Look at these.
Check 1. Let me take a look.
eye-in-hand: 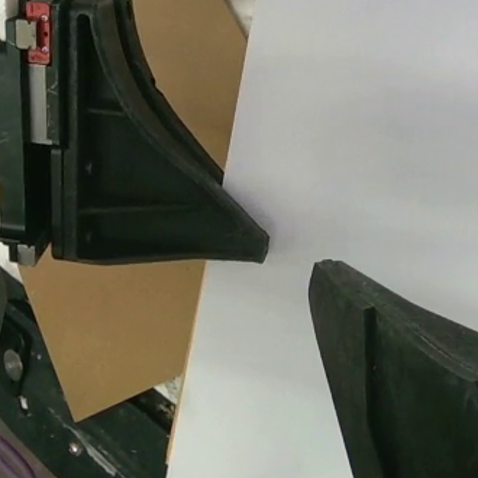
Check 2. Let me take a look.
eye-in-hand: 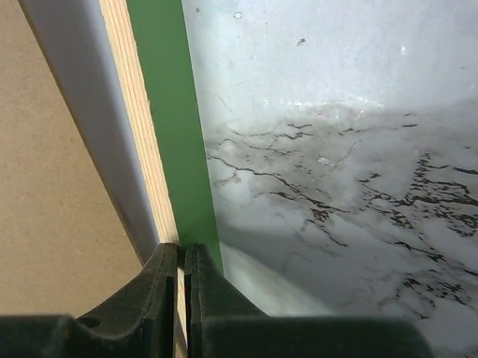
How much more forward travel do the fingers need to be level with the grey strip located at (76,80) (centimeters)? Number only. 6.2
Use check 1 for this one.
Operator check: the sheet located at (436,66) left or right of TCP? right
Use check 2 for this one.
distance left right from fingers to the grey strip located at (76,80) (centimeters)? left 4.7
